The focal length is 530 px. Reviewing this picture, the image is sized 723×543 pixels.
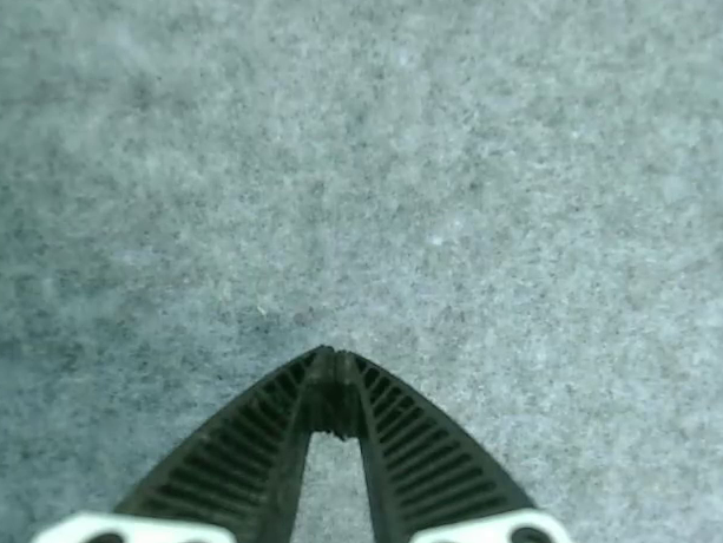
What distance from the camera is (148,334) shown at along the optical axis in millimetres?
135

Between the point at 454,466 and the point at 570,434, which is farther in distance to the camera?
the point at 570,434

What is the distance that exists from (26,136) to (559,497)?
0.17 meters

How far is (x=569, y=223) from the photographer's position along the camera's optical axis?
146 millimetres

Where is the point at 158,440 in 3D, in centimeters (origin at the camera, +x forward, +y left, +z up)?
(13.3, 5.0, -4.2)

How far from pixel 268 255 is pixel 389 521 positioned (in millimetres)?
77

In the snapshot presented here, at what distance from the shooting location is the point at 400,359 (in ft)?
0.46

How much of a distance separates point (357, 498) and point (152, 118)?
0.361 ft

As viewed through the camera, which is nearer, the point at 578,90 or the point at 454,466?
the point at 454,466

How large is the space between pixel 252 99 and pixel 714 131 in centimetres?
13.1

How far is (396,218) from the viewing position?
0.14 meters

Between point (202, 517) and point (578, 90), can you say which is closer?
point (202, 517)

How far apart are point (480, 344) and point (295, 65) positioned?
0.292 feet

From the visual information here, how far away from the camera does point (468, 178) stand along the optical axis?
14.4 centimetres

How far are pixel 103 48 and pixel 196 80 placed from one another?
0.03 metres

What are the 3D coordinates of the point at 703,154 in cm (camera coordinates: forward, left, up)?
(15.1, -9.8, 3.4)

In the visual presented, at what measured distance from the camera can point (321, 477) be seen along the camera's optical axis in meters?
0.14

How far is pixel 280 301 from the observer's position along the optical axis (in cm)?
13.8

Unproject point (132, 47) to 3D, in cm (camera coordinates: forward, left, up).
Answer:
(13.9, 5.9, 5.8)

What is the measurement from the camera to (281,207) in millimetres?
139

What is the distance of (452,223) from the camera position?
14.3cm
